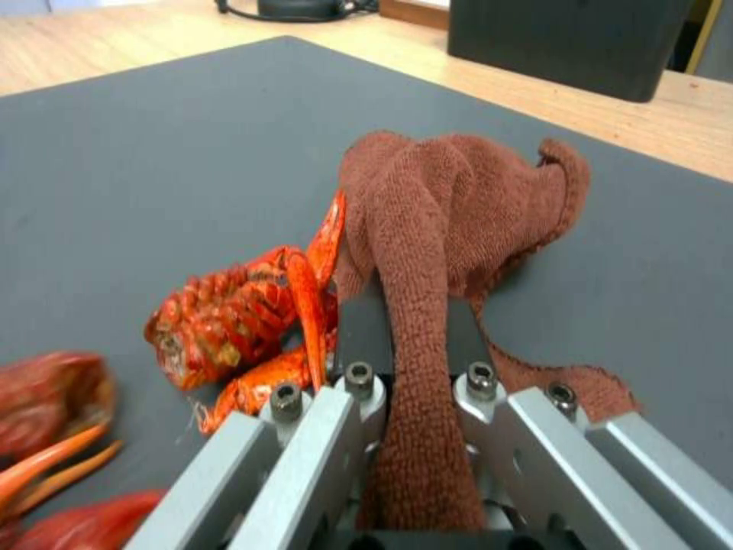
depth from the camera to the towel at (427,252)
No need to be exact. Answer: 5 inches
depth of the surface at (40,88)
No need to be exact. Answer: 15 inches
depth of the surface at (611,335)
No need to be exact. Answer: 6 inches
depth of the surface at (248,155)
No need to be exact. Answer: 11 inches
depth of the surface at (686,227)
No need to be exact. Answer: 9 inches
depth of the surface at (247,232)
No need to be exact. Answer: 8 inches
